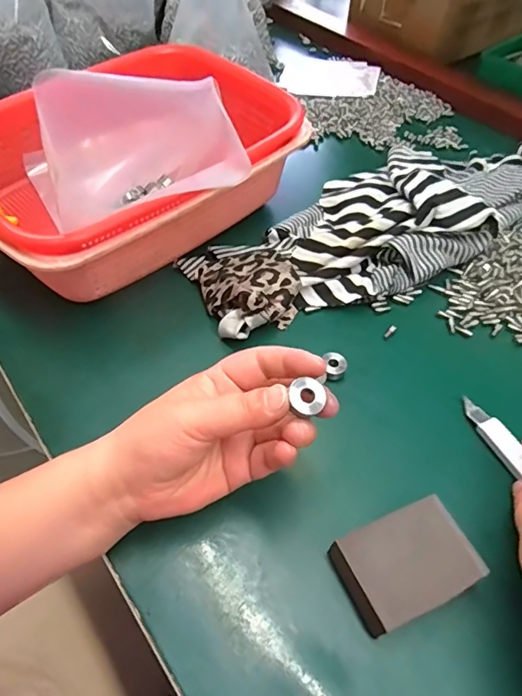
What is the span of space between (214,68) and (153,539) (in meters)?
0.421

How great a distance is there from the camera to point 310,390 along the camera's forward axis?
10.00 inches

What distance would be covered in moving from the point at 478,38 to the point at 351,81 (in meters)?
0.210

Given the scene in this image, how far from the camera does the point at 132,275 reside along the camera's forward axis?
15.77 inches

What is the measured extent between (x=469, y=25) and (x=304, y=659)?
29.89 inches

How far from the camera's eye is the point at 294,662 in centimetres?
26.1

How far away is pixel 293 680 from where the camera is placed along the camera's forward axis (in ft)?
0.839

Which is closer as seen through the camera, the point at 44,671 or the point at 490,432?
the point at 490,432

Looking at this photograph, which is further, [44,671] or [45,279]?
[44,671]

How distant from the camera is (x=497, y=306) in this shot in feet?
1.386

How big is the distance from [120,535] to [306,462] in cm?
13.0

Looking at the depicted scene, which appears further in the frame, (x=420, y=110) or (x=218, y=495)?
(x=420, y=110)

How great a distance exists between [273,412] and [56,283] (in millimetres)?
212

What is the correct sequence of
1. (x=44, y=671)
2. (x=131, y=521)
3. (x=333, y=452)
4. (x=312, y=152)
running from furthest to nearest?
(x=312, y=152)
(x=44, y=671)
(x=333, y=452)
(x=131, y=521)

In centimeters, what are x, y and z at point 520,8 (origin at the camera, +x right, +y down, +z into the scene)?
(35.9, -47.3, 71.1)

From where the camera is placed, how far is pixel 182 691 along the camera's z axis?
25.0 cm

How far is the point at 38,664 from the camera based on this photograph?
16.09 inches

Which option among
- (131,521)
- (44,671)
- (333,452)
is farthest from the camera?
(44,671)

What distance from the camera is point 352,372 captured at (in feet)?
1.255

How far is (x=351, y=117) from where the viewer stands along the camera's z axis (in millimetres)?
595

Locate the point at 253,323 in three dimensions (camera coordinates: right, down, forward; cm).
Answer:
(-0.6, -1.8, 37.4)

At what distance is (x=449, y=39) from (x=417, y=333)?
1.601ft

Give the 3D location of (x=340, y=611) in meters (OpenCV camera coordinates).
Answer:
(0.044, 0.147, 0.279)
